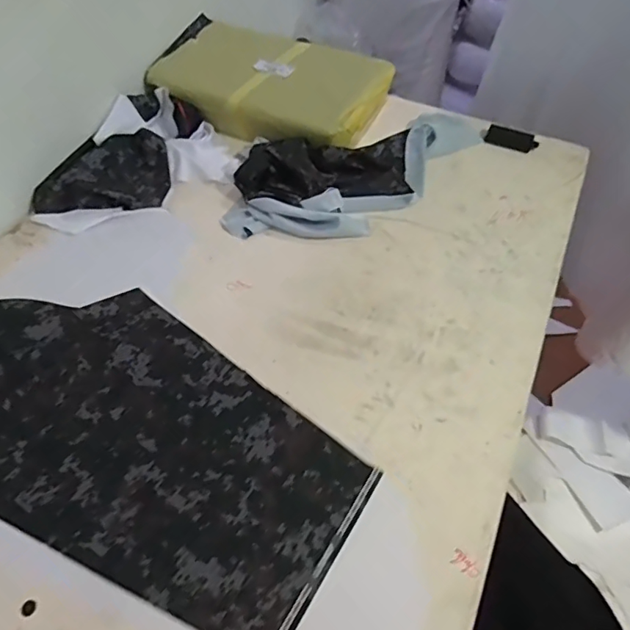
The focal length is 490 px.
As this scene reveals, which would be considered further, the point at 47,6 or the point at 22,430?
the point at 47,6

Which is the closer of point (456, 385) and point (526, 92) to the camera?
point (456, 385)

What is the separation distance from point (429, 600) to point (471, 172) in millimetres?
682

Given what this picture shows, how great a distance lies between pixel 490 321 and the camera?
696 mm

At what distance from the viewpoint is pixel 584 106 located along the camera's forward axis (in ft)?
3.889

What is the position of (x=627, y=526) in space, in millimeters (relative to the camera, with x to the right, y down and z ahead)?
(812, 548, 1282)

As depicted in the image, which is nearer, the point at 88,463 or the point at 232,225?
the point at 88,463

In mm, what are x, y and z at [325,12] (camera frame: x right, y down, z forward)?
(31, -871, 1422)

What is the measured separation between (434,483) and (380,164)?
0.544 m

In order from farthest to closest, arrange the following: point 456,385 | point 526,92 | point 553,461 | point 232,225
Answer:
point 553,461
point 526,92
point 232,225
point 456,385

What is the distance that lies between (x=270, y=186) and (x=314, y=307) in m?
0.238

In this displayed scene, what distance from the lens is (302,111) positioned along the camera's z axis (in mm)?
913

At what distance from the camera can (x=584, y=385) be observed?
68.36 inches

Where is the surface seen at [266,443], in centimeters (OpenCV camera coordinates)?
(-5.7, 15.0, 57.6)

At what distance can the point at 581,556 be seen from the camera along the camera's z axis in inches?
49.42

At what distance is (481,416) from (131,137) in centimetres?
73.7

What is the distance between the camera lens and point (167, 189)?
2.692 ft

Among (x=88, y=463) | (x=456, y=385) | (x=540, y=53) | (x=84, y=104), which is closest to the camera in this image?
(x=88, y=463)

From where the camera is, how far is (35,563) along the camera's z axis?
0.493 metres

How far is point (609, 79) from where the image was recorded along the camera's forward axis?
1.082m

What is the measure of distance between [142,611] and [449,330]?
48.7 cm

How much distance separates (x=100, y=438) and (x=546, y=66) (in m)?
1.225

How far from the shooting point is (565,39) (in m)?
1.068
